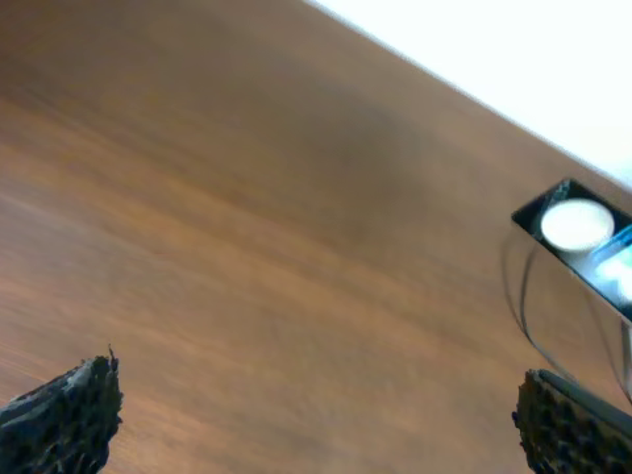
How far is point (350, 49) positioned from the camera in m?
0.686

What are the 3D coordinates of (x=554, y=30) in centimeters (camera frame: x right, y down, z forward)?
(36.5, -31.5, 63.8)

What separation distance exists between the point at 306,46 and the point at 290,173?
236 millimetres

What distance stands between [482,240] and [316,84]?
0.332m

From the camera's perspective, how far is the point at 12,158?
0.417m

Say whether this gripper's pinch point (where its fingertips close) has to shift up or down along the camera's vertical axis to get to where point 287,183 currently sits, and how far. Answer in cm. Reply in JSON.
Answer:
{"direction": "up", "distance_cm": 9.9}

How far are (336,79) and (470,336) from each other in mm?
413

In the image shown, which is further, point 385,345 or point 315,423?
point 385,345

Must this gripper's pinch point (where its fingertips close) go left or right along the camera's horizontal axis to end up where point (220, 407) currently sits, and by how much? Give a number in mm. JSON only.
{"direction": "left", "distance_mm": 90}

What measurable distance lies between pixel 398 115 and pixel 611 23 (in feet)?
1.089

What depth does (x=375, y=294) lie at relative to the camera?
51.0 cm

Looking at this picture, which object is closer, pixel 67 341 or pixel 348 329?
pixel 67 341

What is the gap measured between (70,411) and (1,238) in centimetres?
38.8

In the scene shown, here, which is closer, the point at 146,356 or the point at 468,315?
the point at 146,356

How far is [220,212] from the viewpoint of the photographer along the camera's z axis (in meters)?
0.478

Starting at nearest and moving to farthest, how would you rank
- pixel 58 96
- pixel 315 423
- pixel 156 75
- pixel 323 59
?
pixel 315 423, pixel 58 96, pixel 156 75, pixel 323 59

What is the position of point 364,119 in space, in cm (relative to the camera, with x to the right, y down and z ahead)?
(7.1, -17.4, 62.9)

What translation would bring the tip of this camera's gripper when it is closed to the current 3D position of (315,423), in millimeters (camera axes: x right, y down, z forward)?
(-2, 150, 326)

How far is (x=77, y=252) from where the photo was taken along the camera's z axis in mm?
404

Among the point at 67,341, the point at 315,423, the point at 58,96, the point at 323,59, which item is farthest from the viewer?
the point at 323,59

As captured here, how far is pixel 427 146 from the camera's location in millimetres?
659

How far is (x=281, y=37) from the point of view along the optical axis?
63.5 centimetres

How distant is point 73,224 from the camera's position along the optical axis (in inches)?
16.27

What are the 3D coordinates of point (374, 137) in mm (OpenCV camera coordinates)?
(86, -145, 622)

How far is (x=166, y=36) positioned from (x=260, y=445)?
49.8 centimetres

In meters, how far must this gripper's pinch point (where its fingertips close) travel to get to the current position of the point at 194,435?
0.335

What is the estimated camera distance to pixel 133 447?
358 millimetres
